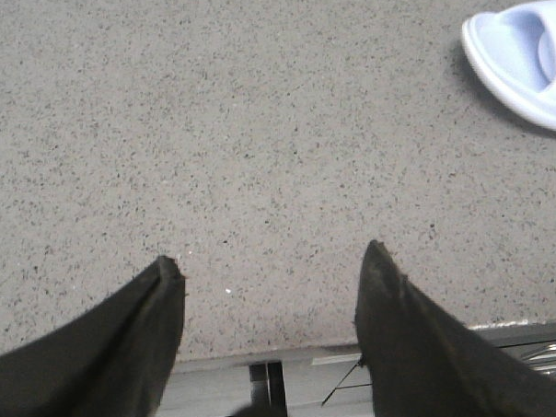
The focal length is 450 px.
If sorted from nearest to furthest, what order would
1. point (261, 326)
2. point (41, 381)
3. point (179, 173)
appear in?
point (41, 381) → point (261, 326) → point (179, 173)

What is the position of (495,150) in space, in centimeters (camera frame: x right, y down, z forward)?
(14.6, -3.9, 30.4)

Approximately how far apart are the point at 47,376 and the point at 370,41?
34.3 cm

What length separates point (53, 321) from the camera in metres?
0.258

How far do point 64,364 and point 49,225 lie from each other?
0.244m

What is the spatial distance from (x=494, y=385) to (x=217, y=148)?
0.260 m

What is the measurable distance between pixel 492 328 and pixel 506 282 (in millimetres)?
29

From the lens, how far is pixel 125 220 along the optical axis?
0.286 meters

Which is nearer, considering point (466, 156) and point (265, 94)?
point (466, 156)

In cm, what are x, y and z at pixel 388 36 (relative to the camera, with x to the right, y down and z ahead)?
(8.8, -13.7, 35.6)

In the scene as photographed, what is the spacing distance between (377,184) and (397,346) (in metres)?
0.206

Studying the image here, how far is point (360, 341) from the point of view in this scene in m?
0.121

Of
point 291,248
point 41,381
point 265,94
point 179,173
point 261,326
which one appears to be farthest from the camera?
point 265,94

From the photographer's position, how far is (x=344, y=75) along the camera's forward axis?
1.107ft

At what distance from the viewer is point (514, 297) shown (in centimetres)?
25.9

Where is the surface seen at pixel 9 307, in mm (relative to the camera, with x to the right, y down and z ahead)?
(-153, 56, 262)

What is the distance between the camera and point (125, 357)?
82 mm

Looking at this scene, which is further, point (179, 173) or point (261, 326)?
point (179, 173)

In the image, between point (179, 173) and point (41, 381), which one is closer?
point (41, 381)

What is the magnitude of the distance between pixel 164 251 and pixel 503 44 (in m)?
0.267

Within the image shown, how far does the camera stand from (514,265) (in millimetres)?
267

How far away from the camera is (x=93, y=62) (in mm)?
350

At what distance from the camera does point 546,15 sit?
0.294 m
